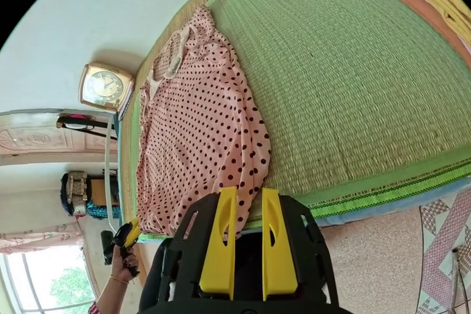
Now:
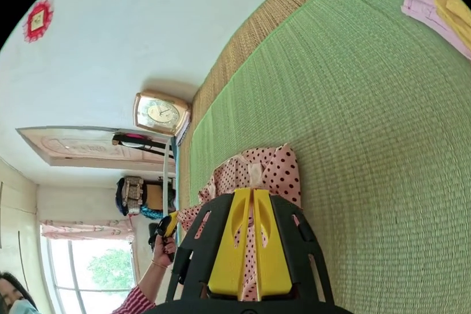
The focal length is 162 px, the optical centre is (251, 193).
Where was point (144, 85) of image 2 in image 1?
[92, 56]
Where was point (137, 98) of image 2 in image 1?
[85, 70]
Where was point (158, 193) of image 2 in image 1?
[102, 187]
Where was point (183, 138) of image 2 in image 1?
[125, 112]
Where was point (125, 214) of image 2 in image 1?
[71, 213]
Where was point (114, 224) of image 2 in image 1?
[62, 229]
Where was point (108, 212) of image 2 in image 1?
[55, 217]
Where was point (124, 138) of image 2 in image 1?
[68, 120]
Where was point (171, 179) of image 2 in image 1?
[113, 171]
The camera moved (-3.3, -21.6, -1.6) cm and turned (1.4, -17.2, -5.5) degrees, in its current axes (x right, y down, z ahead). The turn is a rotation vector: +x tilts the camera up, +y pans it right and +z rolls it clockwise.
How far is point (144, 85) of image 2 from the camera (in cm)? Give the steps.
In image 1: (92, 56)
Lens distortion: too large to triangulate
Estimated depth ~ 71.1 cm
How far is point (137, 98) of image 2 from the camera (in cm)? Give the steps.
In image 1: (85, 70)
Lens distortion: too large to triangulate
Estimated depth ~ 73.1 cm
